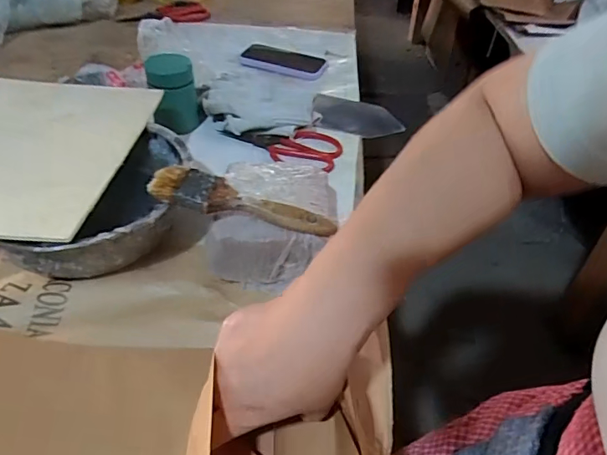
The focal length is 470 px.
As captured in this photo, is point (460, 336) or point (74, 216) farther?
point (460, 336)

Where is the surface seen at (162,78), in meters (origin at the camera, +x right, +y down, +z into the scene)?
(-0.188, -0.197, 0.638)

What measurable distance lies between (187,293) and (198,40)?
1.930ft

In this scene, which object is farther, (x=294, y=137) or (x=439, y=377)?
(x=439, y=377)

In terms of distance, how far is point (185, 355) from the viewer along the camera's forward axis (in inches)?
15.82

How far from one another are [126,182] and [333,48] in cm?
60.3

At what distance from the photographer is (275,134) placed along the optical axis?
679 millimetres

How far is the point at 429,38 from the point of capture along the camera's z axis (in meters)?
2.629

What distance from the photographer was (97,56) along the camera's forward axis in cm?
89.5

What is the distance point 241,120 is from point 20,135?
11.02 inches

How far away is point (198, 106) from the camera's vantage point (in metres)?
0.716

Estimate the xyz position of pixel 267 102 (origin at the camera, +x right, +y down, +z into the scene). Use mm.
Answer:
(-53, -182, 700)

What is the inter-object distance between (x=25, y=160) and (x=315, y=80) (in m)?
0.502

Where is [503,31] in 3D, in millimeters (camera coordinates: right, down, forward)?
(586, -573, 1406)

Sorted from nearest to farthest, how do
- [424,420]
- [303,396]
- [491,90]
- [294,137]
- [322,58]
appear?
[303,396], [491,90], [294,137], [322,58], [424,420]

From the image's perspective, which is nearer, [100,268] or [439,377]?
[100,268]

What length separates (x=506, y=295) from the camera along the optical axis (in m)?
1.272

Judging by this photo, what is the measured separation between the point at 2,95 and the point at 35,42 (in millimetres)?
373

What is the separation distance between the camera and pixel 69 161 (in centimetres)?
49.0

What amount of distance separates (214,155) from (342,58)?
0.390 m

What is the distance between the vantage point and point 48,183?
458 mm

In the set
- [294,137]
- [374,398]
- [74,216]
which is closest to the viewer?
[374,398]

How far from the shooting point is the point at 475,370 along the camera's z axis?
4.028 feet
